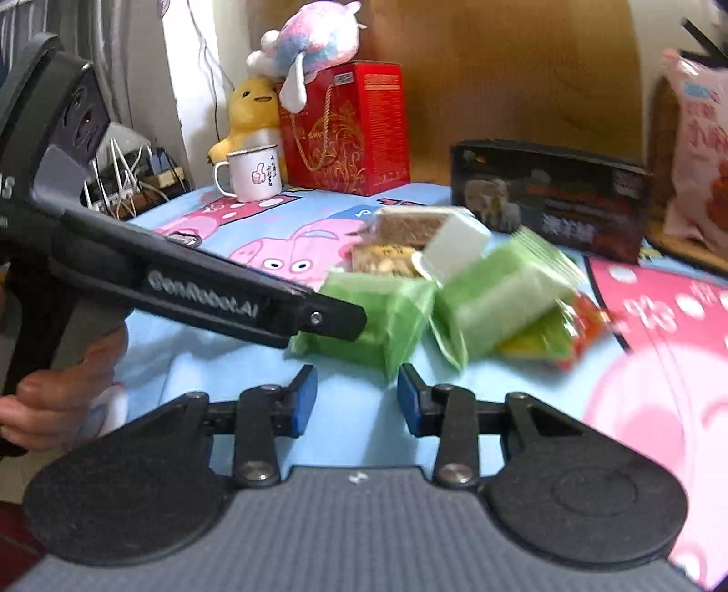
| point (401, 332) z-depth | 16.2 cm. |
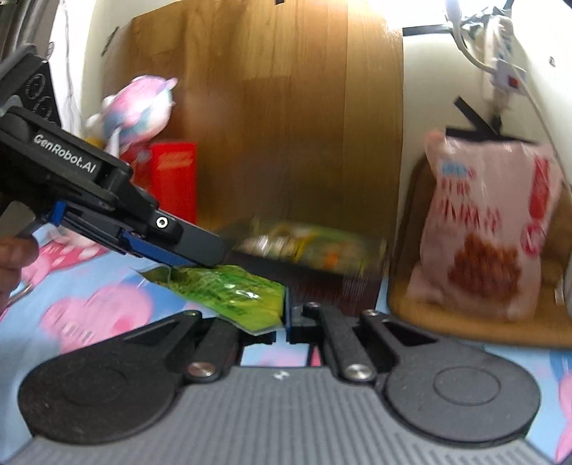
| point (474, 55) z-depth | 25.9 cm. |
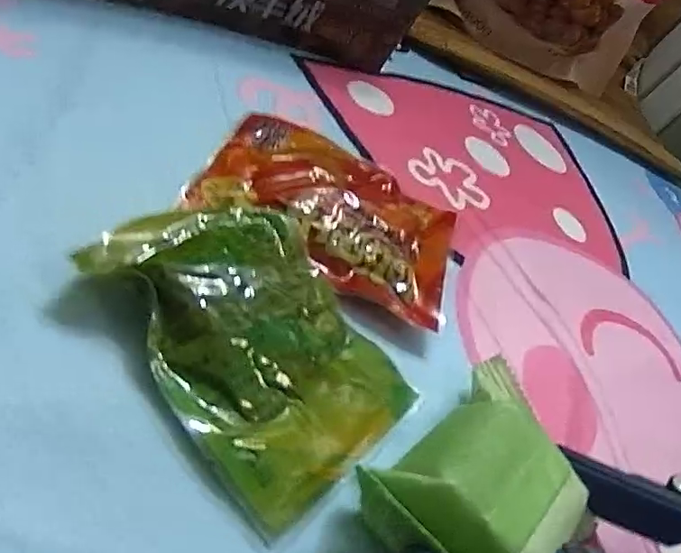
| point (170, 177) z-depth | 20.7 cm. |
